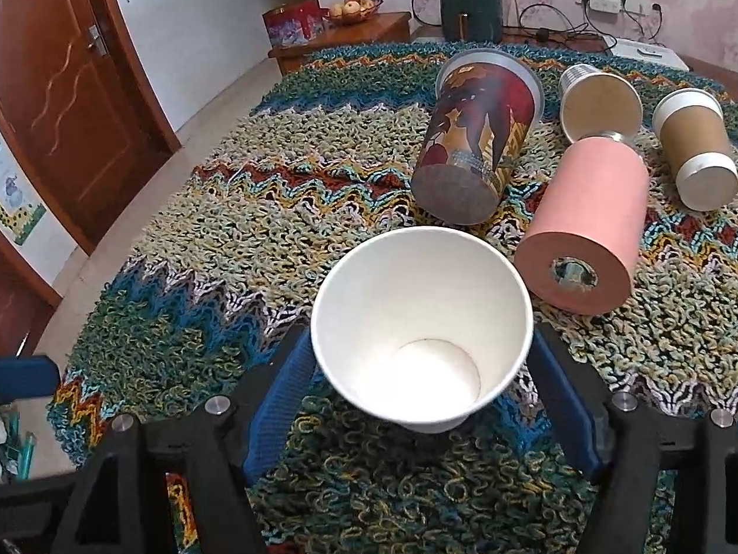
If the robot picked up the white-rimmed paper cup at pixel (x=599, y=107), which way would it have to carry it in the image to reach the pink cup at pixel (x=590, y=219), down or up?
Answer:
down
With respect to the picture, does the white paper cup at pixel (x=423, y=337) head down or up to reach the pink cup at pixel (x=590, y=219)?
Answer:
up
So the gripper opens to 8 centimeters. Is the dark patterned cup at pixel (x=479, y=137) too wide for it?
Answer:
no
Does the brown sleeved cup at pixel (x=696, y=149) have to shift right or left so it's in the horizontal middle of the photo?
Answer:
left
Which side of the white paper cup at pixel (x=423, y=337) is the pink cup at pixel (x=590, y=219) on in the image, left or right?
Answer:
right
In the image, should the white paper cup at pixel (x=423, y=337) move up or down to reach the brown sleeved cup at pixel (x=696, y=149)?
Answer:
up
If someone dragged the white-rimmed paper cup at pixel (x=599, y=107) to the pink cup at pixel (x=590, y=219), would that drag bring the object closer to the camera or farther from it?
Answer:
closer
To reach the dark patterned cup at pixel (x=479, y=137) in this image, which way should the white paper cup at pixel (x=423, y=337) go vertically?
Answer:
up
